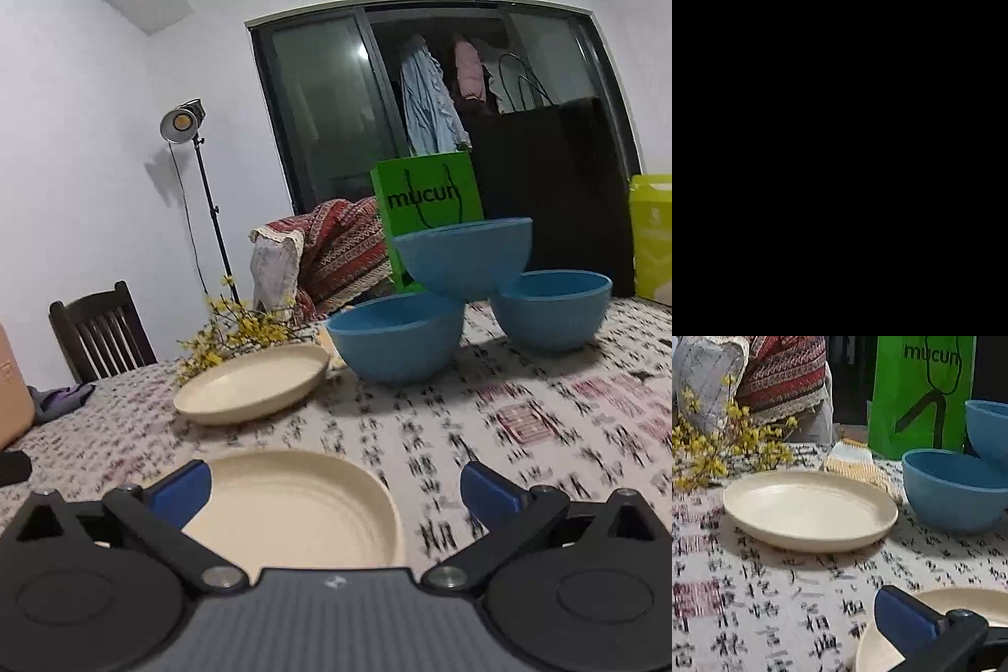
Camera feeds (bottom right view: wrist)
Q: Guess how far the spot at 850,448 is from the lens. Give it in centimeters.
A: Its depth is about 66.8 centimeters.
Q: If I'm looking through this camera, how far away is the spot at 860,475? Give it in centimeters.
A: Maybe 57.9 centimeters.
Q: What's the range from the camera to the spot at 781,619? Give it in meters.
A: Somewhere near 0.299 meters.
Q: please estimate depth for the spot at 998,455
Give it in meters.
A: 0.467 meters or so.
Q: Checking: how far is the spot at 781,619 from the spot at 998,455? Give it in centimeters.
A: Roughly 32.7 centimeters.
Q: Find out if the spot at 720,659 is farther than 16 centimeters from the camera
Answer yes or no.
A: yes
